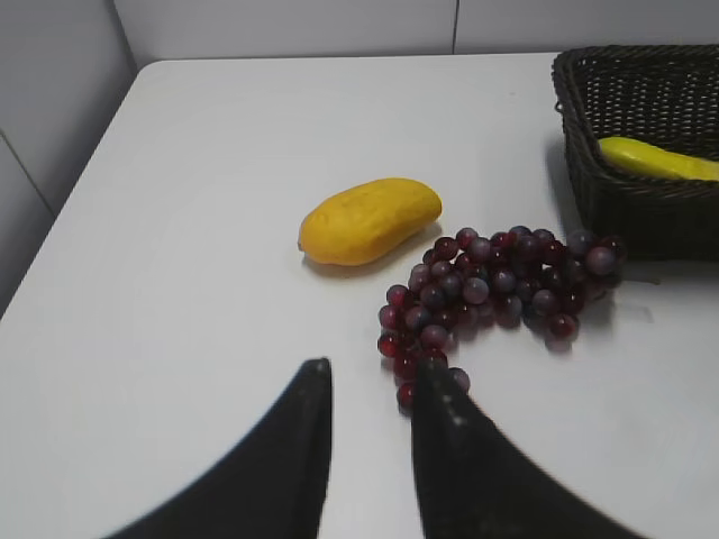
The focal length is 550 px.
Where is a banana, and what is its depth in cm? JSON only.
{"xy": [657, 161], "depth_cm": 46.3}
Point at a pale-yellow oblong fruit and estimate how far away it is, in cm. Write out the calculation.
Position in the image: (371, 220)
Edge pixels: (305, 253), (432, 190)
Size in the image = sqrt((432 - 305)^2 + (253 - 190)^2) = 142 px
Physical size: about 11.3 cm
Depth = focal length * physical size / size in the image = 550 * 11.3 / 142 = 43.8 cm
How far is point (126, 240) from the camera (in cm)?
46.1
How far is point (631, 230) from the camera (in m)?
0.418
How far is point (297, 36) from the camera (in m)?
0.672
